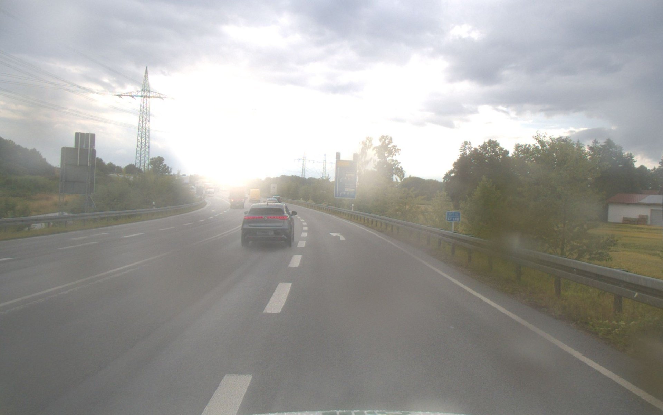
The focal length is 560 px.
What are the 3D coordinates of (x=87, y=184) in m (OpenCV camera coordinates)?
(-15.91, -1.20, 35.50)

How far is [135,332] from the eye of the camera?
21.8 feet

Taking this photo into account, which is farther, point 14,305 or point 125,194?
point 125,194

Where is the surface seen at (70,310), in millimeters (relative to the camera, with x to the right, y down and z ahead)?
(-3844, 1451, 8036)

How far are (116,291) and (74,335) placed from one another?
387 centimetres

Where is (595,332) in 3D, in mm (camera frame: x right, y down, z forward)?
(3186, 1513, 6881)

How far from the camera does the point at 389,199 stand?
5671 centimetres

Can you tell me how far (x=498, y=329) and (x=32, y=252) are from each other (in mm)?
15329

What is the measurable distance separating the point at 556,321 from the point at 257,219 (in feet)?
40.5

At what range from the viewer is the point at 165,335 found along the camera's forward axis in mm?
6489

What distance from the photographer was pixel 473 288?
10.3 metres

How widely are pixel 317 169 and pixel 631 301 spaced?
63747 mm

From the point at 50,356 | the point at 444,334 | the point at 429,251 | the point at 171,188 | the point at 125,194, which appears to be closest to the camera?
the point at 50,356

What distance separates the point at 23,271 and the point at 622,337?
1243 centimetres

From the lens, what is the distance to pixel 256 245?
724 inches

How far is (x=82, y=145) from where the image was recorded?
116 feet

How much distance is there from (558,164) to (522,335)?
2010 cm

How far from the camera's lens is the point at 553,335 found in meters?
6.63

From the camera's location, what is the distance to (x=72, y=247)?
1915 centimetres

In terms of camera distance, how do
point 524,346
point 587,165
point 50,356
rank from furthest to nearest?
point 587,165, point 524,346, point 50,356

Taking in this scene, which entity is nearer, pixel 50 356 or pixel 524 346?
pixel 50 356

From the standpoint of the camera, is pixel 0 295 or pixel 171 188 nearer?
pixel 0 295

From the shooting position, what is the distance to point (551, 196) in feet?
86.6
